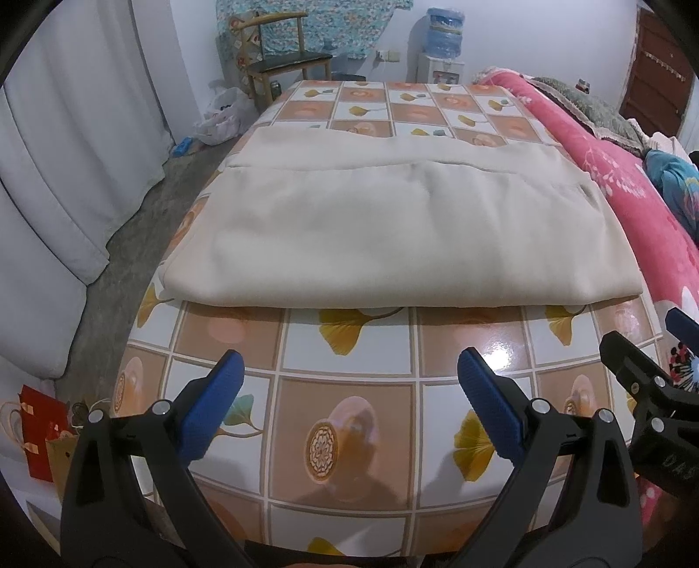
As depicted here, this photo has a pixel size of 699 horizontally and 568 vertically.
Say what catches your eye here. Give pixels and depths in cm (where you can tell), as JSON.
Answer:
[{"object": "worktop", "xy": [349, 437], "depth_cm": 15.5}, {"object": "white plastic bag", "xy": [223, 113], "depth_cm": 122.1}, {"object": "red paper bag", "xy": [36, 433]}, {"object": "cloth", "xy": [393, 235], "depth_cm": 18.8}]

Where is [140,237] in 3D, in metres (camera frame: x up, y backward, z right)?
(0.188, -0.938, -0.958)

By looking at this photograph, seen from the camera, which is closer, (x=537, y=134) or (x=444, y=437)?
(x=444, y=437)

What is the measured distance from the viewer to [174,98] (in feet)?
3.596

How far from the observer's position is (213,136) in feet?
4.073

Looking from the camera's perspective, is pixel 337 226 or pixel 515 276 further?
pixel 337 226

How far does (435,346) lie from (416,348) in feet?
0.047

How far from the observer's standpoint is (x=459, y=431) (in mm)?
152

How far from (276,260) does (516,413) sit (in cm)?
18.7

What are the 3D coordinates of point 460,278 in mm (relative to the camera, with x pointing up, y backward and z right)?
(0, -171, 74)

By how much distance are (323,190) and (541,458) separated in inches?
9.06

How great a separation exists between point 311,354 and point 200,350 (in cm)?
9.3

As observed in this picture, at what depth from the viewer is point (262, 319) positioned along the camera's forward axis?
0.668 feet

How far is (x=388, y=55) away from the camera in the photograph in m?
1.415

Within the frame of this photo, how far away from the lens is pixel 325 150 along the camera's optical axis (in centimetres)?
26.4

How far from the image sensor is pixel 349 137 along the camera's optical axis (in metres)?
0.277

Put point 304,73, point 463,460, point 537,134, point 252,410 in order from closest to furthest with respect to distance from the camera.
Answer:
1. point 463,460
2. point 252,410
3. point 537,134
4. point 304,73

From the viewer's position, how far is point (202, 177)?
1.129m
